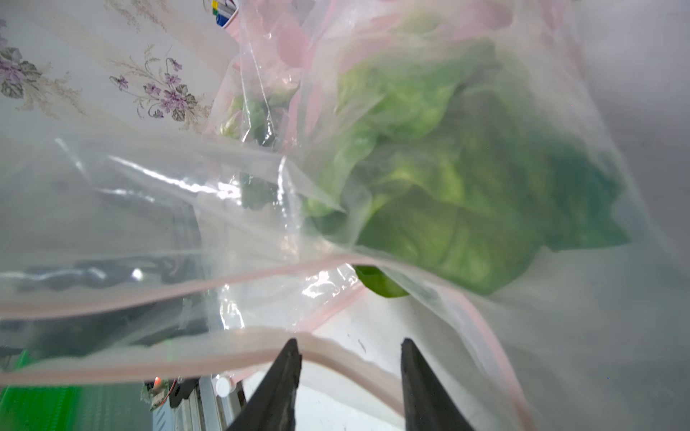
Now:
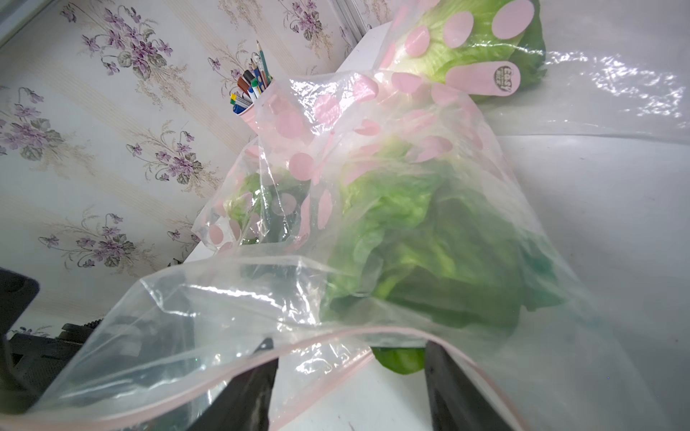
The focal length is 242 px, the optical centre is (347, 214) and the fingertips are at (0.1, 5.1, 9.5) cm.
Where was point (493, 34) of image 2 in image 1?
out of view
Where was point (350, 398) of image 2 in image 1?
[360, 316]
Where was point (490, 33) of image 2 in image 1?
out of view
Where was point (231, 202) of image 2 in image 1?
[222, 125]
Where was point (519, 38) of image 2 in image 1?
out of view
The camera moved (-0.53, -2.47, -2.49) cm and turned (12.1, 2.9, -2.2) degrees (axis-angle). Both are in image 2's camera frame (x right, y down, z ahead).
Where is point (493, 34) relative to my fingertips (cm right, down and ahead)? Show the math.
Match in image 1: out of view, so can't triangulate
Estimated depth ≈ 18.9 cm
Right of the camera ≈ 11.5 cm
Down from the camera ≈ -13.1 cm
From the fingertips = (right, down, depth) - fingertips = (11.5, -13.1, 18.9) - (0.1, 5.1, 9.5) = (11.4, -18.2, 9.4) cm
Is that point where the fingertips would close? no
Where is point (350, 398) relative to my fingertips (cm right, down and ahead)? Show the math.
Match in image 1: (360, 316)
Lens distortion: small, but non-square pixels can throw off triangulation
Estimated depth ≈ 18.6 cm
Right of the camera ≈ 0.2 cm
Down from the camera ≈ 13.3 cm
From the fingertips = (right, down, depth) - fingertips = (0.2, 13.3, 18.6) - (0.1, 5.1, 9.5) = (0.1, 8.2, 9.1) cm
Is that point where the fingertips would close? no
